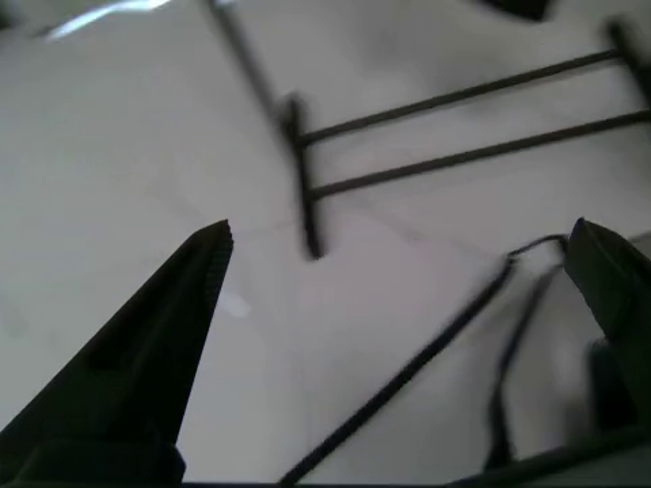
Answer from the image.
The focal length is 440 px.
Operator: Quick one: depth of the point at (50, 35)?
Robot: ~1.333 m.
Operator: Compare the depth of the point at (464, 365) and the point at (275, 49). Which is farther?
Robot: The point at (275, 49).
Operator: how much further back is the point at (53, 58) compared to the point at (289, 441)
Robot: ~0.576 m.
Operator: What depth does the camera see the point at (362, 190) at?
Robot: ~0.886 m.
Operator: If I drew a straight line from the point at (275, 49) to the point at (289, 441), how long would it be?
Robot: ~0.908 m.
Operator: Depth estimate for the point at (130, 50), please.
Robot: ~1.241 m.
